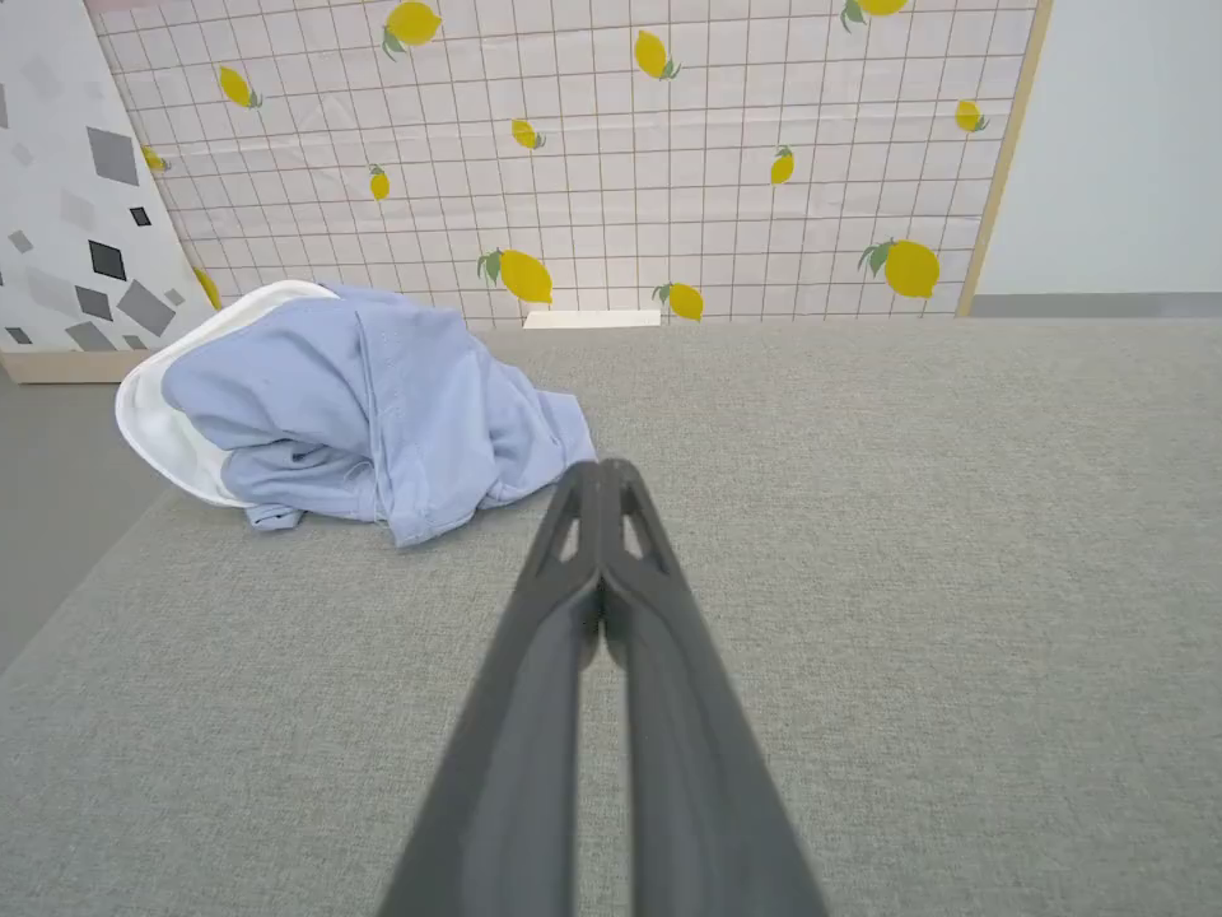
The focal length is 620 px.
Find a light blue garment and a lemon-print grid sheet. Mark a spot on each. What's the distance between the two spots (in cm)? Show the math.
Light blue garment: pixel (382, 428), depth ≈ 32.4 cm
Lemon-print grid sheet: pixel (710, 161), depth ≈ 86.3 cm
Offset across the image ≈ 47.7 cm
Depth offset = 86.3 - 32.4 = 53.9 cm
Total distance = √(offset across the image² + depth offset²) = √(47.7² + 53.9²) = 72.0 cm
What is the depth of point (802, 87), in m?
0.80
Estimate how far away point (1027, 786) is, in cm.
19.9
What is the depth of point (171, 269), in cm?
104.8
